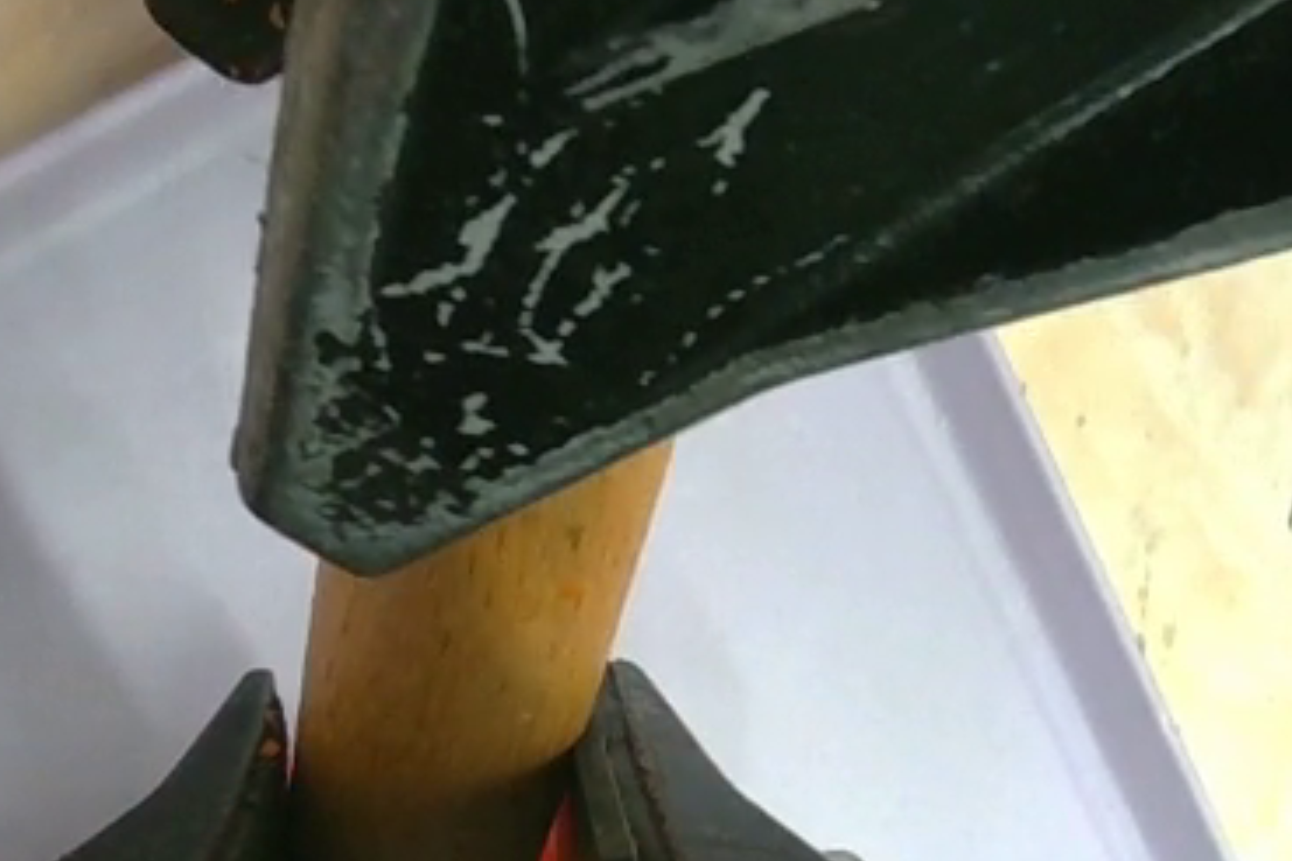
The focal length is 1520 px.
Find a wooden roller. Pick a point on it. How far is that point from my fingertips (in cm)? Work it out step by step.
Where the fingertips would meet: pixel (448, 701), depth ≈ 14.9 cm
Wooden roller: pixel (460, 645), depth ≈ 10.9 cm
Forward = object depth - fingertip depth = 10.9 - 14.9 = -4.0 cm
Right of the fingertips ≈ 0.1 cm
Down from the fingertips ≈ -0.9 cm
Distance = √(forward² + right² + down²) = √((-4.0)² + 0.1² + (-0.9)²) = 4.1 cm
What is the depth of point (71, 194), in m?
0.171
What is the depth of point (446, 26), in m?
0.061
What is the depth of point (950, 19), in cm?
6.6
